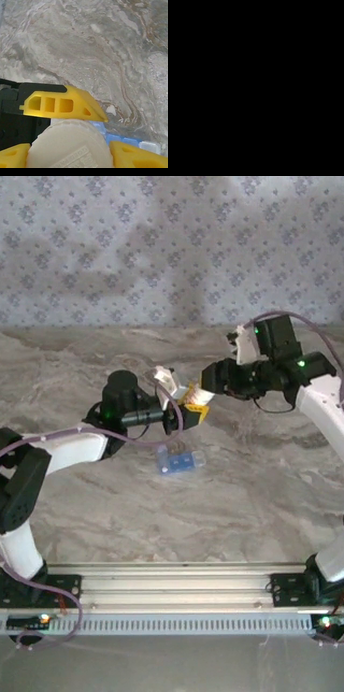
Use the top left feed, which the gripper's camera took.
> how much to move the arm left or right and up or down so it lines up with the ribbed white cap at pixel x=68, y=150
Left: 0.1cm; up: 1.0cm.
